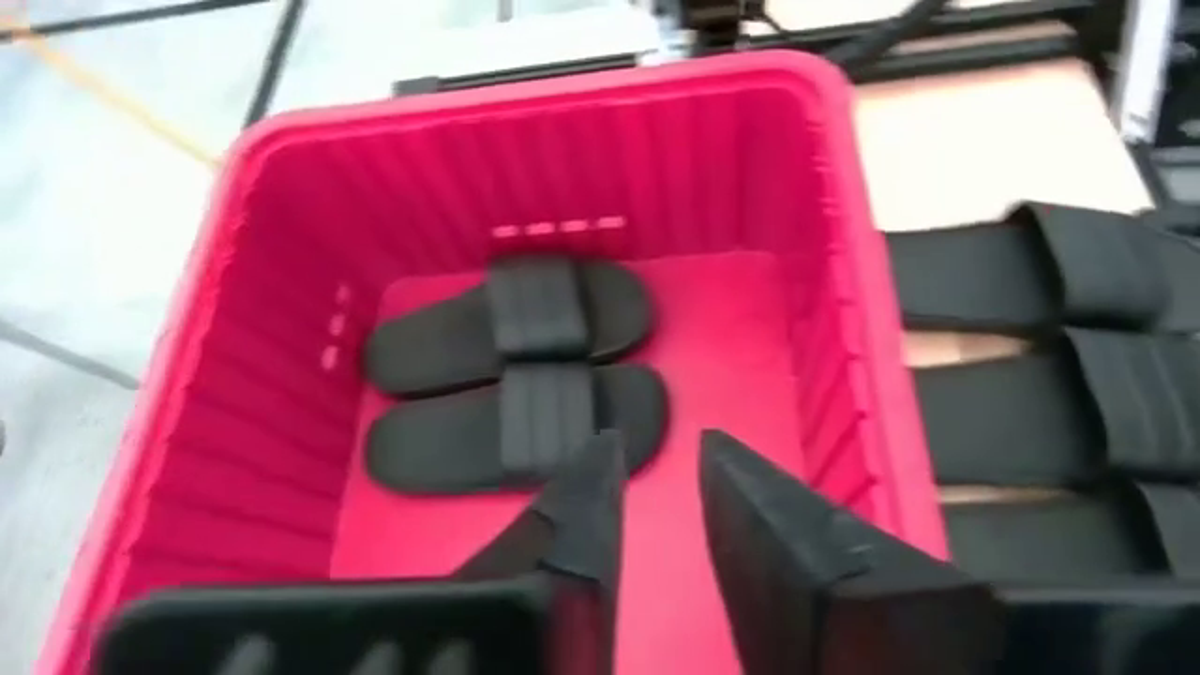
**Question:** The length of the black slide located at (x=559, y=308) is what (metres)? Just the number.
**Answer:** 0.264

**Question:** Report the depth value at the black slide located at (x=559, y=308). Give it in metres. Just the number.
**Answer:** 0.510

